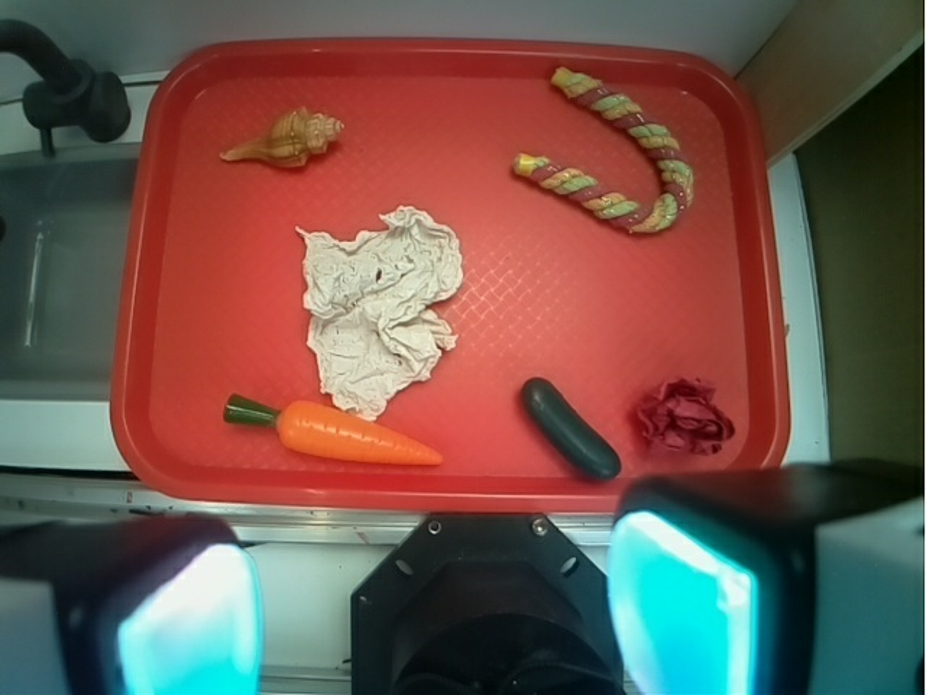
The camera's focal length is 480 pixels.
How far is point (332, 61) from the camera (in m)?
0.296
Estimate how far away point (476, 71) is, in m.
0.304
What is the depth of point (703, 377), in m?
0.290
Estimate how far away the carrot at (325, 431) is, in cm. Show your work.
True size ≈ 13.1 cm
Edge pixels: (224, 408), (441, 459)
Apparent size = √((441 − 224)² + (459 − 408)²) = 223 px
Distance = focal length × true size ÷ apparent size = 480 × 13.1 ÷ 223 = 28.2 cm
